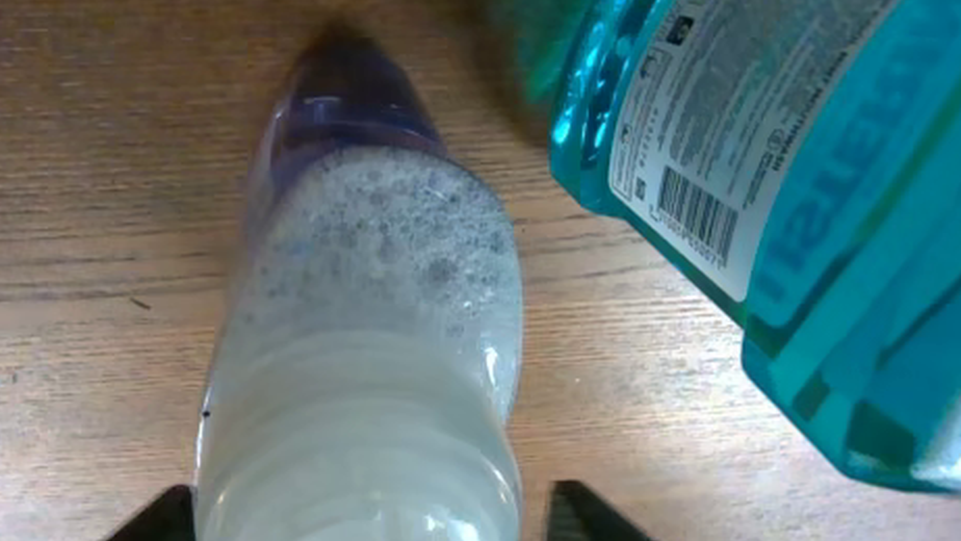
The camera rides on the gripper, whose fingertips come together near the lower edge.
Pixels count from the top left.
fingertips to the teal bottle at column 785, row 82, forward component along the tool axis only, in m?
0.033 metres.
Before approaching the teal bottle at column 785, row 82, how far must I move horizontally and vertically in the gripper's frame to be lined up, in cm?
6.1 centimetres right, then 5.5 centimetres up.
